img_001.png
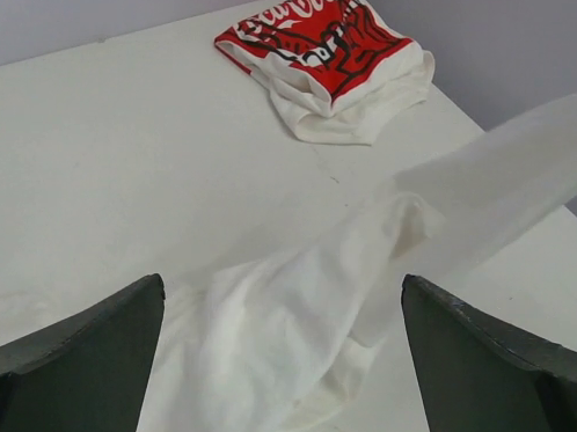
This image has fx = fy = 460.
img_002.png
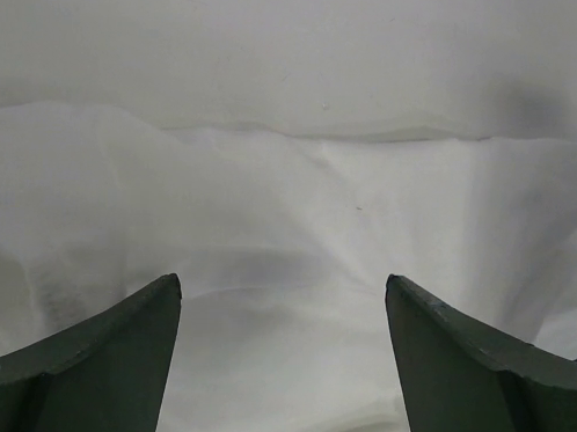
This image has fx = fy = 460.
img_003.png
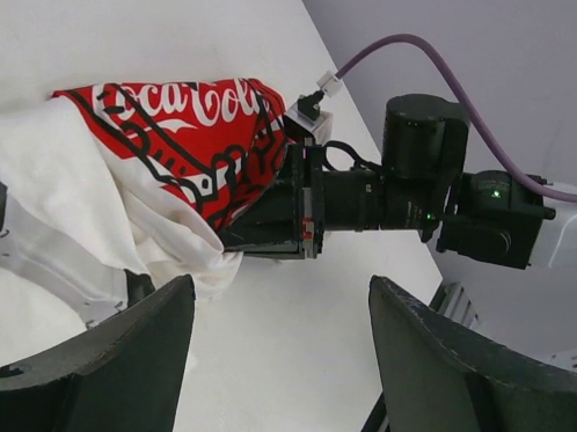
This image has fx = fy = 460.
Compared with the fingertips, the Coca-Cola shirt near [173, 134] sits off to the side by 96mm left.
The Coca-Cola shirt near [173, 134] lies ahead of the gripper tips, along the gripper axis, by 232mm.
